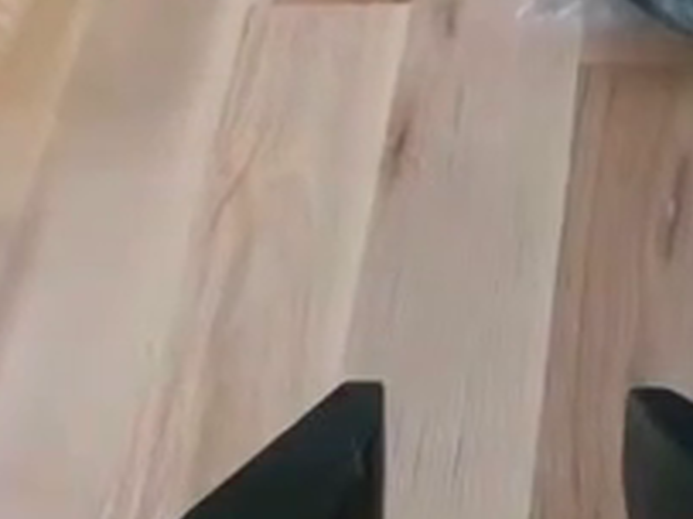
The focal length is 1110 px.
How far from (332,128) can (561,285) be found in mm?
71

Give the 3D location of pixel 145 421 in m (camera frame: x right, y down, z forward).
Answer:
(-0.044, 0.035, 0.245)

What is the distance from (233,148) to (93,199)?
1.46 inches

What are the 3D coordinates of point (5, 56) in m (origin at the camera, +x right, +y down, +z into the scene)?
(-0.093, -0.056, 0.309)

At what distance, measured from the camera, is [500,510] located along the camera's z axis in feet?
0.71

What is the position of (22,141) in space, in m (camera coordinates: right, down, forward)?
(-0.084, -0.031, 0.293)

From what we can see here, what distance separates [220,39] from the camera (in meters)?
0.29

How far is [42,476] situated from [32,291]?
4.7 centimetres

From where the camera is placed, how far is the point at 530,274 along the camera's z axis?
237 mm

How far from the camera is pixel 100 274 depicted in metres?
0.27

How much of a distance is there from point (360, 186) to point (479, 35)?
49 millimetres

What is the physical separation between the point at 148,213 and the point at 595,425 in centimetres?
11.9

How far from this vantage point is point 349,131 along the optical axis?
26.7cm

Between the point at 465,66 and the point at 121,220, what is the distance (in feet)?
0.30

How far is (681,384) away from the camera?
0.22 m

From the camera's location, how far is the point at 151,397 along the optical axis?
0.25 m

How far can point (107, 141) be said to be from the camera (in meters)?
0.28

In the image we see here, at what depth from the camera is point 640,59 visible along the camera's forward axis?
0.837 feet
